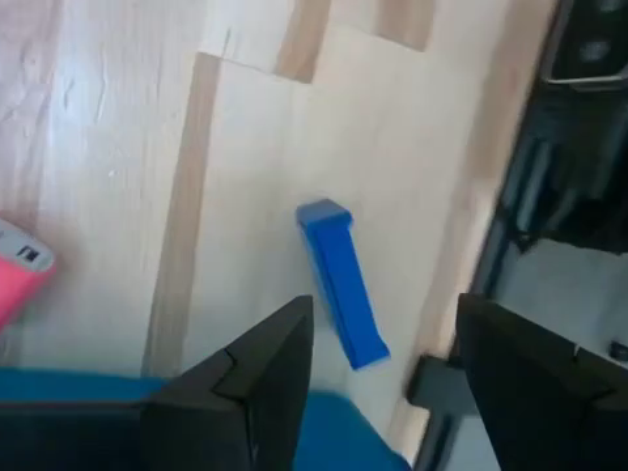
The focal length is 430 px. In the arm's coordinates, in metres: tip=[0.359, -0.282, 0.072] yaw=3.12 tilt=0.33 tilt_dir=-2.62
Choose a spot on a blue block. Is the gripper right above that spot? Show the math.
Blue block: at (325, 220)
Going straight down, the gripper lands at: (344, 270)
Offset right in the image ≈ -0.006 m
Offset up in the image ≈ 0.019 m
Image right, in the arm's axes = (cos(yaw), sin(yaw)) = (cos(3.12), sin(3.12)) = (-1.000, 0.022)
Image up, in the arm's axes = (-sin(yaw), cos(yaw)) = (-0.022, -1.000)
Move = offset right * image right + offset up * image up = -0.006 * (-1.000, 0.022) + 0.019 * (-0.022, -1.000) = (0.006, -0.019) m
Target = tip + move = (0.359, -0.282) + (0.006, -0.019) = (0.365, -0.301) m
Length of the move = sqrt(0.006^2 + (-0.019)^2) = 0.01992 m
Lined up (within 0.02 m)? 0.01992 < 0.02, so yes
